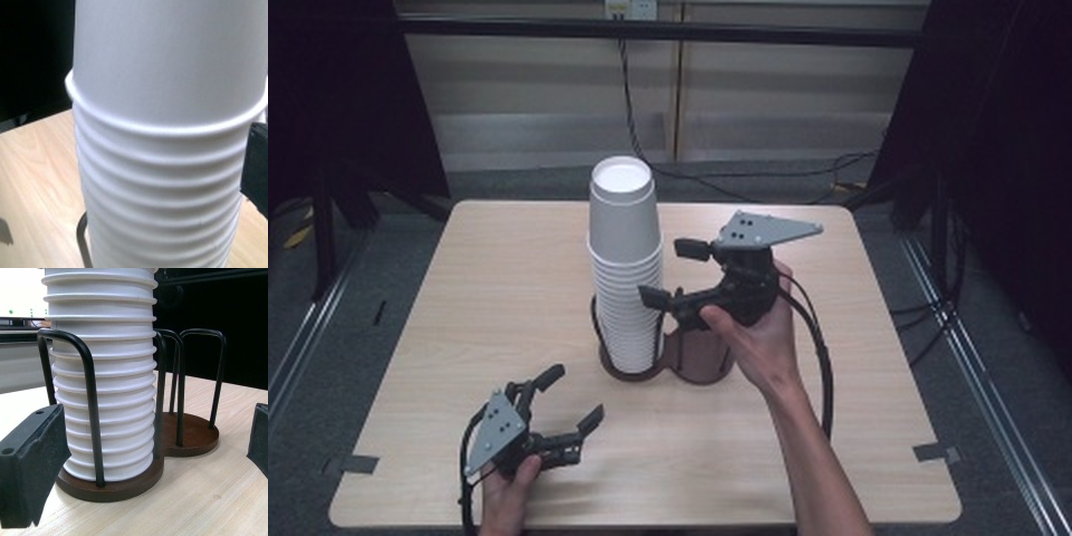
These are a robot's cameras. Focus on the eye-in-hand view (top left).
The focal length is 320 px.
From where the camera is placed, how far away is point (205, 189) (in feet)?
0.458

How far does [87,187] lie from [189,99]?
7.3cm

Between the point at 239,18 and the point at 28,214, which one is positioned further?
the point at 28,214

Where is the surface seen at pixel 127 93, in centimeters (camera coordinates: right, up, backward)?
(-0.3, 1.5, -12.0)

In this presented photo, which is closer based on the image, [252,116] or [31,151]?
[252,116]

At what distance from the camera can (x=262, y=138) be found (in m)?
0.094

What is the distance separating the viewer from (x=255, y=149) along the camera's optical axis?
0.322 ft

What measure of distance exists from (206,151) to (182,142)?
1.1cm

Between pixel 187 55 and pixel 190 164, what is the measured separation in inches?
1.68

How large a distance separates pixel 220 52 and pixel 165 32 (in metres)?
0.020

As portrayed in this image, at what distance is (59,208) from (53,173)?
65 millimetres

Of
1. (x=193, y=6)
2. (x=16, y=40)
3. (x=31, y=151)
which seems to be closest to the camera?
(x=193, y=6)

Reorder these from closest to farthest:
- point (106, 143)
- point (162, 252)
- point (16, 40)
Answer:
point (106, 143) → point (162, 252) → point (16, 40)

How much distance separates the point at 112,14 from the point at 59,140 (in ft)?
1.368

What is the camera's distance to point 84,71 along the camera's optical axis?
0.130 metres

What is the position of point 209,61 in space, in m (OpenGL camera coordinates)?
(0.026, 0.025, -0.113)

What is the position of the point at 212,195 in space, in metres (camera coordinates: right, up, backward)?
(0.033, -0.026, -0.144)

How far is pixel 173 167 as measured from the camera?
0.129 meters

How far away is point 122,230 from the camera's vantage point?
15.6 cm

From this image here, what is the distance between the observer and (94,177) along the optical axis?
0.490ft

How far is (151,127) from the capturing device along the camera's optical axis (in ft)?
0.400

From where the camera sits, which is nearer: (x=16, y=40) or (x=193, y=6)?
(x=193, y=6)

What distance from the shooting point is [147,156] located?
0.415 feet
